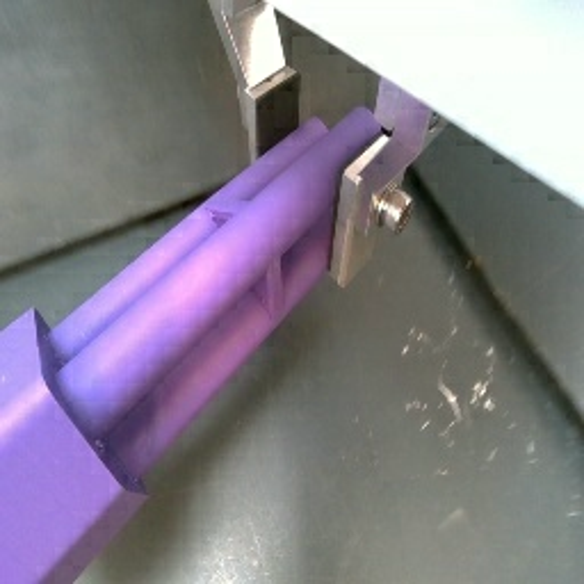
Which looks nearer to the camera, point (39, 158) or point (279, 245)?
point (279, 245)

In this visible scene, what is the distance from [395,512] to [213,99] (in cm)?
17.6

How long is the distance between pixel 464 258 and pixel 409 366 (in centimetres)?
6.1

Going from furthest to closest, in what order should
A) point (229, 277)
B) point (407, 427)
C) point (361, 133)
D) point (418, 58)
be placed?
1. point (407, 427)
2. point (361, 133)
3. point (229, 277)
4. point (418, 58)

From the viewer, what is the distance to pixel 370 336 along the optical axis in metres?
0.173

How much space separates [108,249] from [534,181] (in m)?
0.217

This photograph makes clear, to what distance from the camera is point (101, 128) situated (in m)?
0.183

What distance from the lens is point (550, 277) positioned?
0.512 ft

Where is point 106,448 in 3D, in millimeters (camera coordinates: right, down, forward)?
(-50, 32, 99)

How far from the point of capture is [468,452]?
0.150 m

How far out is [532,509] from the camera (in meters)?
0.140

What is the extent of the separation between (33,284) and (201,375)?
13.0 cm

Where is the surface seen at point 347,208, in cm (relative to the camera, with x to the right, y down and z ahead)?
(2.1, -2.1, 11.7)

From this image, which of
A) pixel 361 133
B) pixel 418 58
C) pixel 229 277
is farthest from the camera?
pixel 361 133

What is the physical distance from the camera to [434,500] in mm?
142

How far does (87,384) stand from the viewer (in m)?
0.089

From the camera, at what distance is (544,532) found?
0.137 m

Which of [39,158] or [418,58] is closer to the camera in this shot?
[418,58]

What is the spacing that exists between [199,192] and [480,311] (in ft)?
0.514

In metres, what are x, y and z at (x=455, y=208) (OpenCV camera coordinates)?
(0.089, -0.034, 0.187)

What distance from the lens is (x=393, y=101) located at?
0.379ft

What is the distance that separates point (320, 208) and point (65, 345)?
0.085 metres

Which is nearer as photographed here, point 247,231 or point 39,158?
point 247,231
